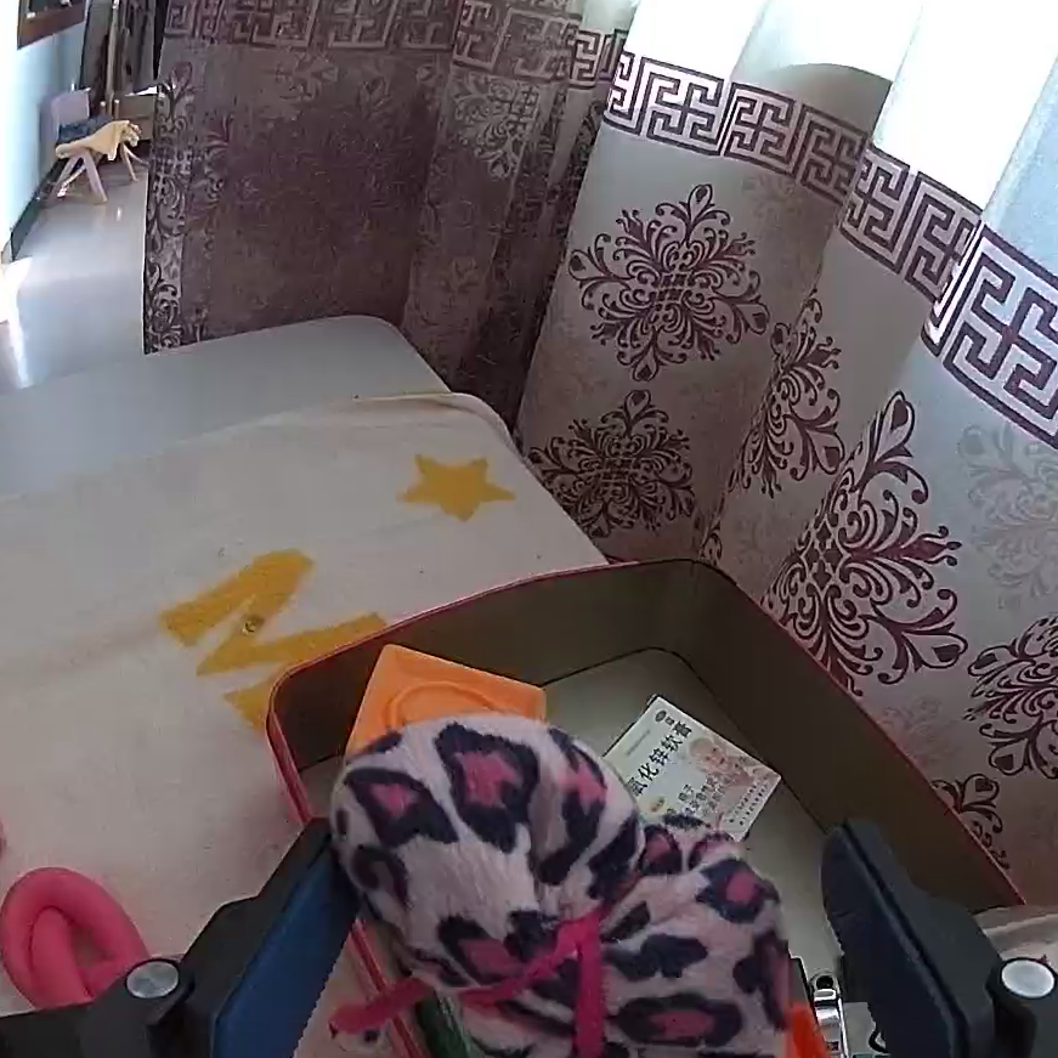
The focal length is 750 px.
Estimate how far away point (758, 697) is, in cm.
28.7
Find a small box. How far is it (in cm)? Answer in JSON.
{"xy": [690, 764], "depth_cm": 22.8}
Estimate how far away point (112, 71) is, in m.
2.088
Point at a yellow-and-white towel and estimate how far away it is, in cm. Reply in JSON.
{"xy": [34, 564], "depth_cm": 28.0}
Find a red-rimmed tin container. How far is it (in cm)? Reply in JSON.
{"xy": [326, 679], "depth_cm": 21.9}
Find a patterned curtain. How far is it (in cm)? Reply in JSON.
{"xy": [1006, 503], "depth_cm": 22.0}
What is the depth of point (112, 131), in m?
2.080
